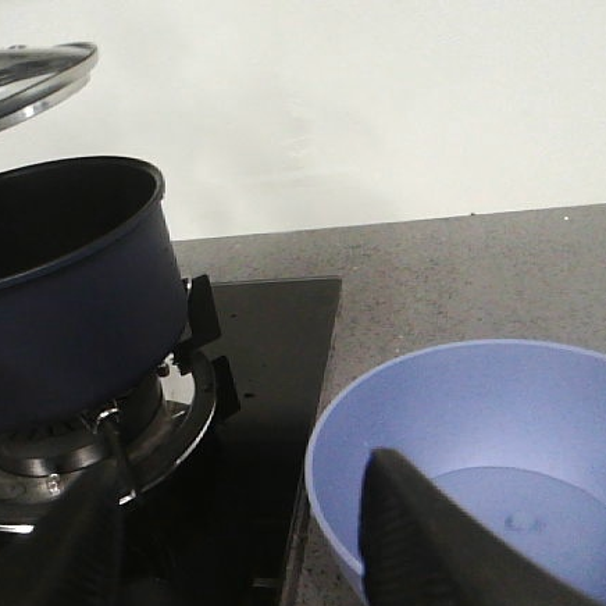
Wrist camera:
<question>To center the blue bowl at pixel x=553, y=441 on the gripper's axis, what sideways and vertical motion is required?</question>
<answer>Go 5.7 inches to the right and 3.6 inches down.</answer>
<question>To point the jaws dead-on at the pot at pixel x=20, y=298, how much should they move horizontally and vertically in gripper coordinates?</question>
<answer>To line the gripper up with the pot at pixel x=20, y=298 in its own frame, it should move 3.7 inches to the left and 1.0 inches down.</answer>
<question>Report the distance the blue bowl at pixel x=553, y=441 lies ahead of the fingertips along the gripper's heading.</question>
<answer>About 6.8 inches along the axis.</answer>
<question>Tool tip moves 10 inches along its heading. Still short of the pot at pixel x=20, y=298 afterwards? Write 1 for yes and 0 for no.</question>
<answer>0</answer>
